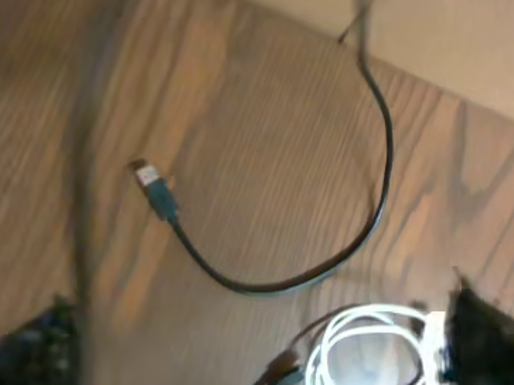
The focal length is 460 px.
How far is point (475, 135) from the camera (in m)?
0.381
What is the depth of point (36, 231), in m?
0.320
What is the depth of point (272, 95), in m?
0.362
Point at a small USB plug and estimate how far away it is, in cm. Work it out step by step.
Pixel: (152, 183)
Opposite edges: (139, 160), (172, 219)
Apparent size = √((172 - 139)² + (219 - 160)²) = 68 px
Real size ≈ 5.0 cm
Depth = focal length × real size / apparent size = 460 × 5.0 / 68 = 33.8 cm
